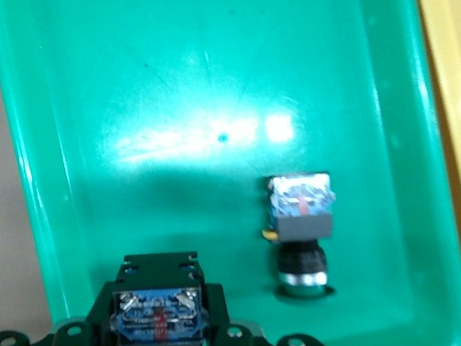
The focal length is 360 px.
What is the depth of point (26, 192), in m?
0.21
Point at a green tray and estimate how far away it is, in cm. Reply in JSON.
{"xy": [169, 82], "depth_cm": 23.2}
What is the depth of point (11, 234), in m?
0.24
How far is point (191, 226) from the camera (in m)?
0.24
